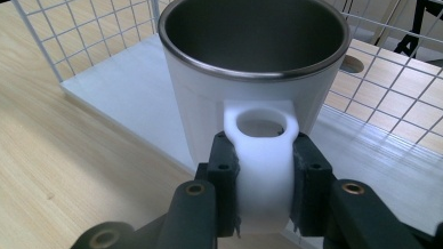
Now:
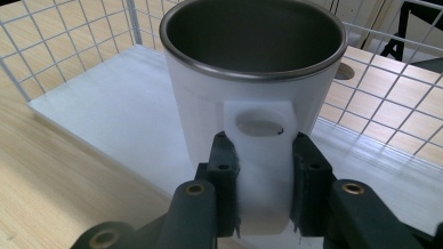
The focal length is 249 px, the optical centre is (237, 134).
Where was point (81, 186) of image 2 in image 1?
[108, 158]
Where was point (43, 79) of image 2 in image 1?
[74, 62]
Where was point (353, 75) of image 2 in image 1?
[362, 69]
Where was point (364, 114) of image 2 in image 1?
[370, 104]
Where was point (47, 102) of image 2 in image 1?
[77, 83]
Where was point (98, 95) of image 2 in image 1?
[123, 78]
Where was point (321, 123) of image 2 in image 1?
[329, 111]
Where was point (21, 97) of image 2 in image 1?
[54, 78]
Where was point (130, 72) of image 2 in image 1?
[151, 59]
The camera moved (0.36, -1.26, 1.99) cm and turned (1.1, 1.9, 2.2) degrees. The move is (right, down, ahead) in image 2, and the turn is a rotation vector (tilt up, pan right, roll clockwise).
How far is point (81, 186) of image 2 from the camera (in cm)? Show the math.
In image 1: (108, 158)
Lens distortion: small
Corrected for the turn = (108, 158) rotated by (-1.1, -1.9, -2.2) degrees = (98, 169)
Shift in x = 98 − 81 = 17 px
Pixels from centre = 98 − 237 = -139 px
Depth = (focal length × move right − pixels from centre × move ahead) ÷ shift = (249 × 0.36 − (-139) × 1.99) ÷ 17 = (89.64 − (-276.61)) ÷ 17 = 366.25 ÷ 17 = 21.5 cm
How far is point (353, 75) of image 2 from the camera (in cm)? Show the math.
In image 1: (362, 69)
Lens distortion: small
Corrected for the turn = (362, 69) rotated by (-1.1, -1.9, -2.2) degrees = (349, 71)
Shift in x = 349 − 353 = -4 px, too small to triangulate
Estimated depth ≈ 35.0 cm
